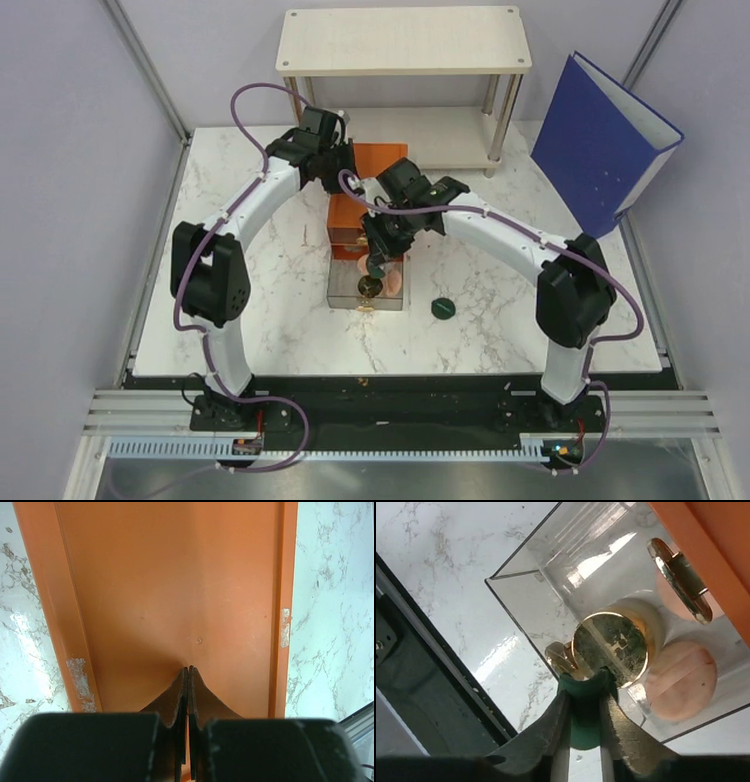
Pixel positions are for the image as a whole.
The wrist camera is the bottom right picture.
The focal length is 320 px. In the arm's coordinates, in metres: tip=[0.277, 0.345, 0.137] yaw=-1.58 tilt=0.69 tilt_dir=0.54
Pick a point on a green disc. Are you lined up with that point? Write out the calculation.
Green disc: at (588, 721)
Going straight down, the gripper lands at: (585, 699)
Error right in the picture ≈ 0.004 m
Error up in the picture ≈ -0.007 m
Picture right, in the arm's axes = (cos(yaw), sin(yaw)) = (cos(-1.58), sin(-1.58)) = (-0.009, -1.000)
Picture up, in the arm's axes = (-sin(yaw), cos(yaw)) = (1.000, -0.009)
Move = error right × picture right + error up × picture up = 0.004 × (-0.009, -1.000) + (-0.007) × (1.000, -0.009) = (-0.007, -0.004) m
Goal = tip + move = (0.277, 0.345) + (-0.007, -0.004) = (0.270, 0.341) m
Distance to move = √((-0.007)² + (-0.004)²) = 0.008 m
Lined up (within 0.02 m)? 0.008 < 0.02, so yes
